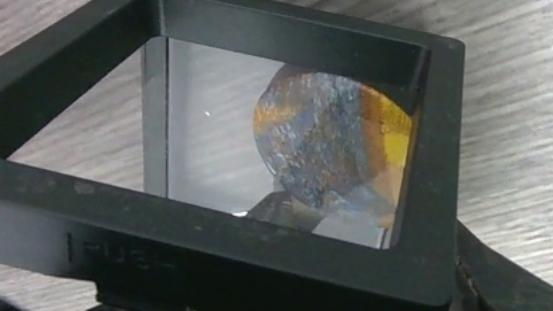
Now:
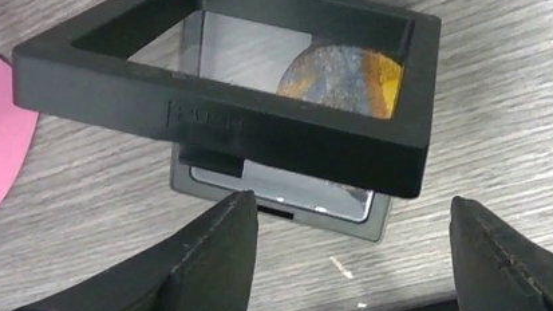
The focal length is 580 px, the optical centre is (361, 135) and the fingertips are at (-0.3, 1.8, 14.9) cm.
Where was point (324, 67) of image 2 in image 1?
[313, 99]
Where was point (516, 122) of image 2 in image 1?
out of view
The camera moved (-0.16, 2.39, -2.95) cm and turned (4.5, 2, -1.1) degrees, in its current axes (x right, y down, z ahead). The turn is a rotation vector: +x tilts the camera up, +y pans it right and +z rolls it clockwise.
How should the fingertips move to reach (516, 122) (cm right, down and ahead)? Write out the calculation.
Match in image 1: out of view, so can't triangulate
Depth: about 16.9 cm
Right of the camera = (x - centre x) * depth / focal length = (516 - 361) * 16.9 / 580 = 4.5 cm
Down from the camera = (y - centre y) * depth / focal length = (122 - 135) * 16.9 / 580 = -0.4 cm
Offset = (right, down, depth) - fingertips = (4.5, -0.4, 16.9) - (-0.3, 1.8, 14.9) = (4.8, -2.2, 2.0) cm
Between the fingers? no
